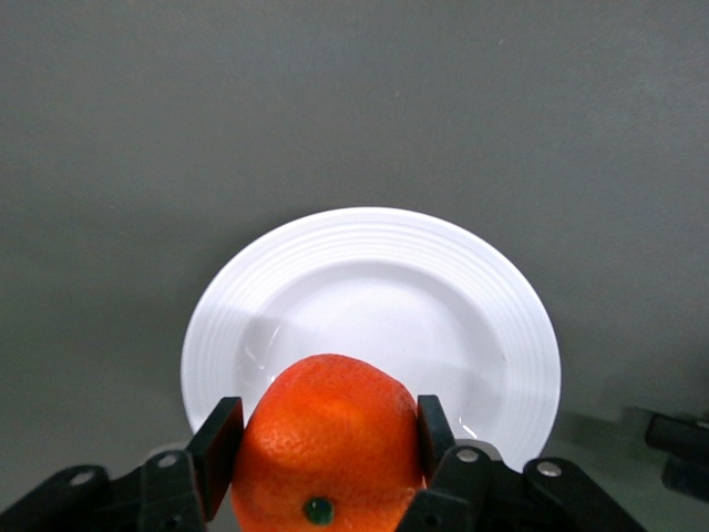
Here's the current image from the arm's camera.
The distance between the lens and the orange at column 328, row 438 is 12.6 cm.
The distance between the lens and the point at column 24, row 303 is 27.8 cm.
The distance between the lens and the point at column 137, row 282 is 27.1 cm.
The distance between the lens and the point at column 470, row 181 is 24.5 cm.
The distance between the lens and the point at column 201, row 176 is 25.0 cm.
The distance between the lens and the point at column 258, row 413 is 14.0 cm.
